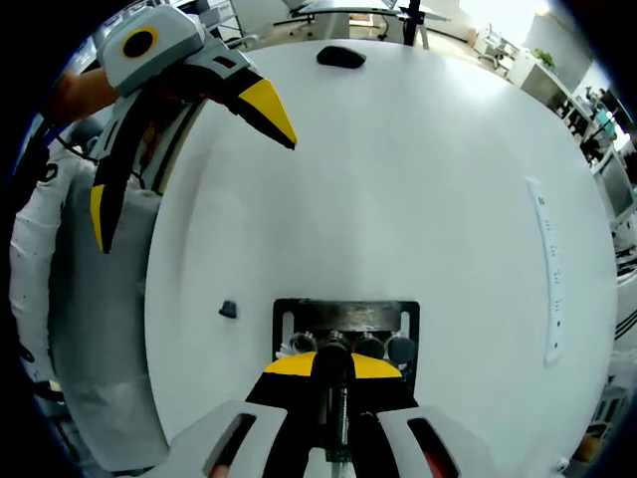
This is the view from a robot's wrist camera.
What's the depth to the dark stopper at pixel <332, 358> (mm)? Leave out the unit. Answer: 109
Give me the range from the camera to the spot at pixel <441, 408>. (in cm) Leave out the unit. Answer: 16.0
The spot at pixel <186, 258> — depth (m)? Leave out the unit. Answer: 0.210
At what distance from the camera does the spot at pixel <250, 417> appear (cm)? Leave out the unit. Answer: 5.0
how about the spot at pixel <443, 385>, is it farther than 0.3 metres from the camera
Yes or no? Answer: no
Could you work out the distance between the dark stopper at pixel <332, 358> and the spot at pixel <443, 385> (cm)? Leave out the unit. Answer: 15.6
